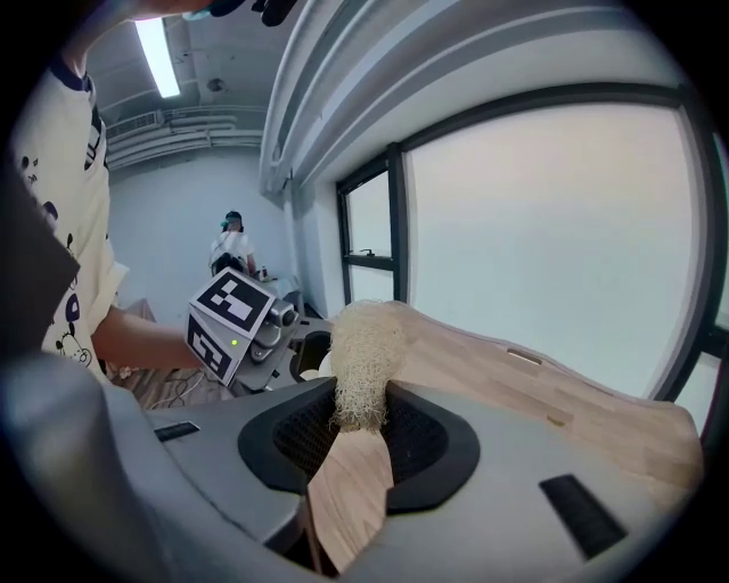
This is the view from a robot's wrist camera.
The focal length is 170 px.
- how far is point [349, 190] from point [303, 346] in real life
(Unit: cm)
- 177.6cm
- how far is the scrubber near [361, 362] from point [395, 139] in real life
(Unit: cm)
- 133.2cm
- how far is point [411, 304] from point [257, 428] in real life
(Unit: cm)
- 133.3cm
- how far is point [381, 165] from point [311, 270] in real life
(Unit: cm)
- 144.8cm
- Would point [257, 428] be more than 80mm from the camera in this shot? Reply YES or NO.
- NO
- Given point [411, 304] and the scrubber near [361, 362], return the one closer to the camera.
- the scrubber near [361, 362]
